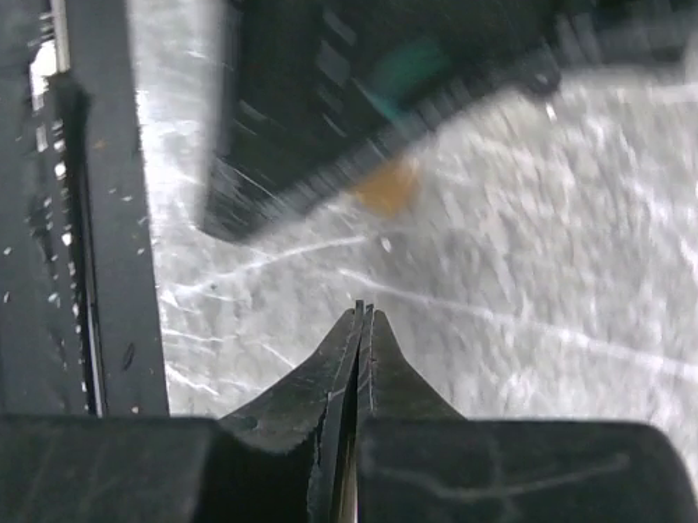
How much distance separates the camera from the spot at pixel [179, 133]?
The distance between the lens and the spot at pixel [179, 133] is 31.9 cm.

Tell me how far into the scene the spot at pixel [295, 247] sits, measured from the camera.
The range from the camera to the spot at pixel [295, 247] is 32.5 cm.

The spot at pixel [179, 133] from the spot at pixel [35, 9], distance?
The actual distance between the spot at pixel [179, 133] and the spot at pixel [35, 9] is close to 10.2 cm.

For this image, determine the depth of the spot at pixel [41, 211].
Relative to the camera, the spot at pixel [41, 211] sits at a depth of 30.5 cm.

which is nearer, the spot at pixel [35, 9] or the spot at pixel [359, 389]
For the spot at pixel [35, 9] versus the spot at pixel [359, 389], closer to the camera is the spot at pixel [359, 389].

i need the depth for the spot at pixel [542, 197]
The spot at pixel [542, 197] has a depth from the camera of 34.9 cm.

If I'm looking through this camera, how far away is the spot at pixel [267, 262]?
In this image, the depth of the spot at pixel [267, 262] is roughly 32.2 cm.

